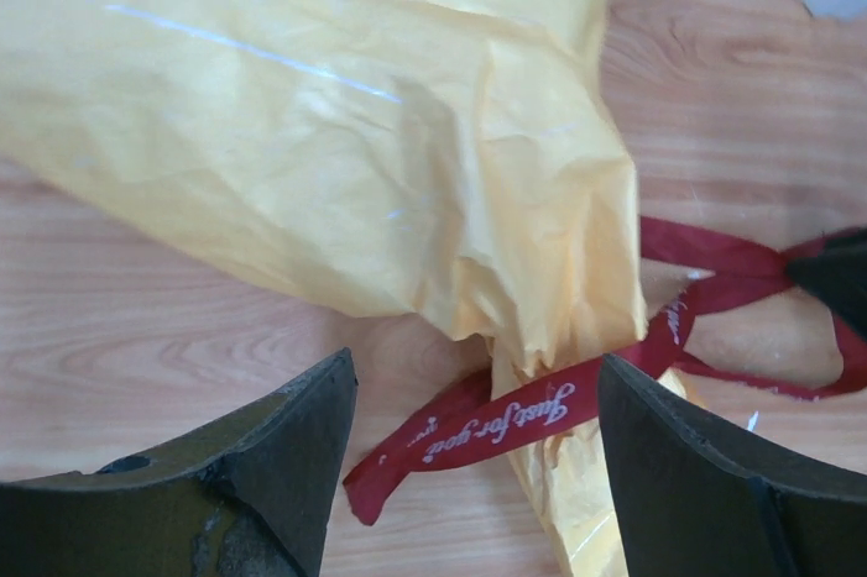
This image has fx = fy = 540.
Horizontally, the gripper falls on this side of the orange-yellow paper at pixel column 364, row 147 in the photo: right
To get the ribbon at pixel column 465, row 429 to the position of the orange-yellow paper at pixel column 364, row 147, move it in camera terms 3.4 cm to the left, 10.9 cm up and 5.0 cm back.
